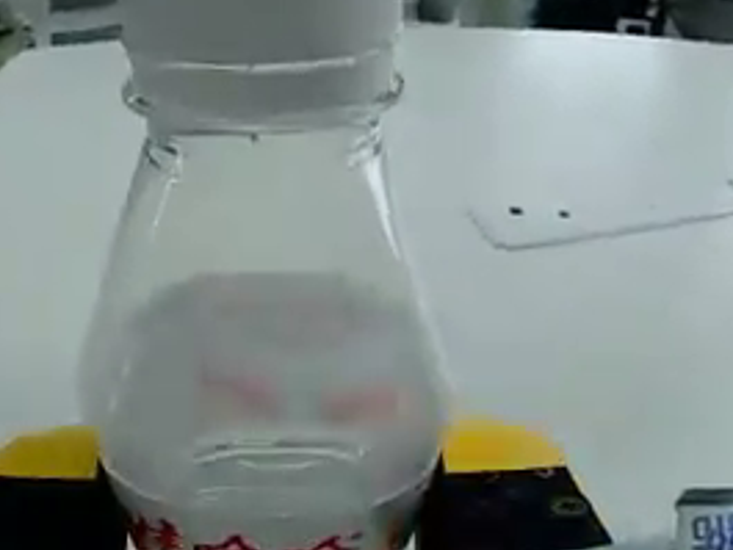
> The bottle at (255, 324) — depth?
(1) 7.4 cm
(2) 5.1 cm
1
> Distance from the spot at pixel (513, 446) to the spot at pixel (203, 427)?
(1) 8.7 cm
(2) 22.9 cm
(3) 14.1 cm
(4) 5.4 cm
4
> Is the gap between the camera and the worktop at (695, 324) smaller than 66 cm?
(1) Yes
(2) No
1
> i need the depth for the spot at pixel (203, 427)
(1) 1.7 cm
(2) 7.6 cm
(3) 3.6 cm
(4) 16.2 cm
2
